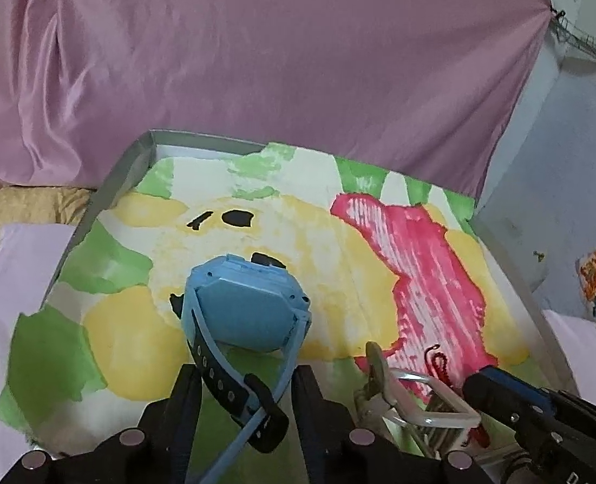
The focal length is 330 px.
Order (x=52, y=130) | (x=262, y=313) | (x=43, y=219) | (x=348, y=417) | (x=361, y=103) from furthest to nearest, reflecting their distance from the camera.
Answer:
1. (x=361, y=103)
2. (x=52, y=130)
3. (x=43, y=219)
4. (x=262, y=313)
5. (x=348, y=417)

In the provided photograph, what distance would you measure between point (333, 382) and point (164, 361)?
0.085 meters

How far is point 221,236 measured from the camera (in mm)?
214

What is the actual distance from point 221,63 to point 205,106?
0.392 ft

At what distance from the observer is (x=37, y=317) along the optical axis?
9.1 centimetres

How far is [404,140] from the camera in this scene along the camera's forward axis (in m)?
0.935

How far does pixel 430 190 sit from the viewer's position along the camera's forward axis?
328 mm

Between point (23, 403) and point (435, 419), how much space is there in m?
0.136

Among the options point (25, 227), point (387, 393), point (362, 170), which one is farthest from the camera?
point (362, 170)

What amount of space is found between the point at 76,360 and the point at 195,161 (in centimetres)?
19.2

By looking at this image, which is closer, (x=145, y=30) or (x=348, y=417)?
(x=348, y=417)

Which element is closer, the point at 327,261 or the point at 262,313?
the point at 262,313

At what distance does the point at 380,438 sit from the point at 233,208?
0.639ft

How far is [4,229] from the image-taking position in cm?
17.4

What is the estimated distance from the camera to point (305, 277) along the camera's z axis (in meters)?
0.212

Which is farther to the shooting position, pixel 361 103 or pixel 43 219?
pixel 361 103

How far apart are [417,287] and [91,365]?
229mm

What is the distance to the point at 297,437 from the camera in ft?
0.424

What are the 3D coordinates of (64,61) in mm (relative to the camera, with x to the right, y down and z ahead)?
(-485, -429, 525)

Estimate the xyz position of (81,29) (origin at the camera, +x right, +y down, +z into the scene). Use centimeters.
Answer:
(-44.8, -50.9, 52.0)

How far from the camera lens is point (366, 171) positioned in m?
0.304

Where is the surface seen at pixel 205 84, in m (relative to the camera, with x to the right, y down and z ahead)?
(-0.208, -0.394, 0.734)

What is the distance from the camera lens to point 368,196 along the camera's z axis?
30.0 centimetres
